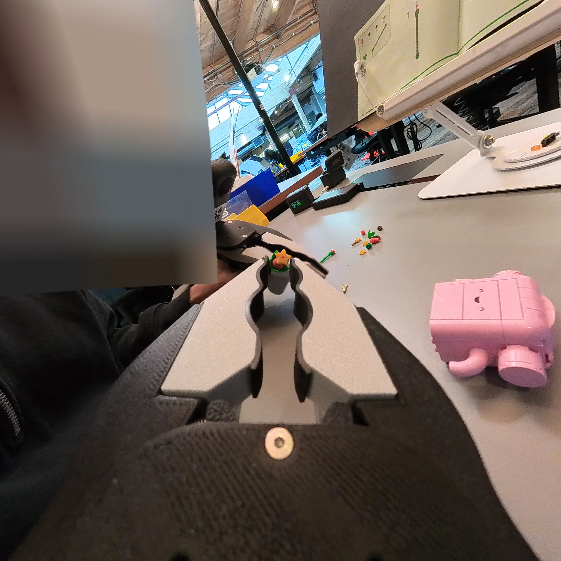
1. I'm trying to tell which is farther from the camera, the small flower located at (281, 261) or the instruction booklet located at (410, 54).
(A) the small flower
(B) the instruction booklet
(B) the instruction booklet
2. Give the depth of pixel (340, 177) relative to the camera.
(A) 1.547 meters
(B) 0.773 meters
(C) 6.189 meters
(D) 3.094 meters
(B) 0.773 meters
3. How far back from pixel (255, 470) is pixel (424, 6) along the optical axis?
(A) 0.188 meters
(B) 0.129 meters
(C) 0.274 meters
(A) 0.188 meters
4. Quick one: depth of pixel (289, 399)?
(A) 0.690 meters
(B) 0.199 meters
(C) 0.370 meters
(B) 0.199 meters
5. From where the camera is, is pixel (548, 32) the more distant one compared to pixel (500, 177)?
(A) No
(B) Yes
(A) No
6. What's the depth to pixel (24, 444)?
(A) 0.322 meters
(B) 0.189 meters
(B) 0.189 meters
